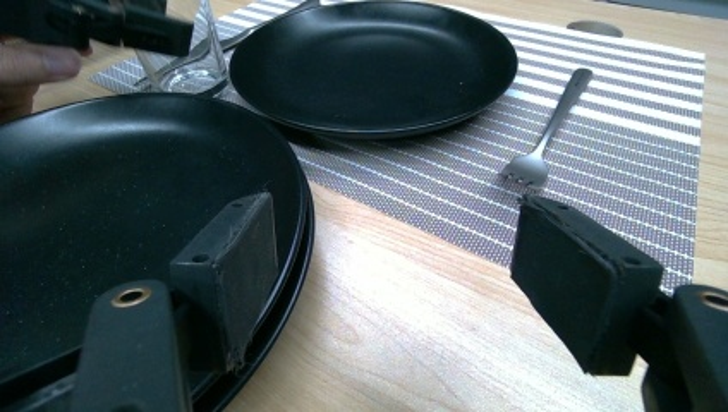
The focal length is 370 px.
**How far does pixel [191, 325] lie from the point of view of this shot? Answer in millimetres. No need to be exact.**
approximately 70 mm

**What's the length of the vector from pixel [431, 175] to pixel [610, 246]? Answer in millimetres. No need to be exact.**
approximately 153 mm

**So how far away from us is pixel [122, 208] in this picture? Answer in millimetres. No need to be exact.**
approximately 190 mm

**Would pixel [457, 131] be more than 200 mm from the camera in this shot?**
yes

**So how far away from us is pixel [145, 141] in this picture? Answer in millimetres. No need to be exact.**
approximately 221 mm

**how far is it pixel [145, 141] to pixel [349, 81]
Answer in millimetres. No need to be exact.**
approximately 149 mm

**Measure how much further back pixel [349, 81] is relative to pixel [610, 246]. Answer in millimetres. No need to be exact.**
approximately 214 mm

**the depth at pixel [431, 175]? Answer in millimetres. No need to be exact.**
approximately 224 mm

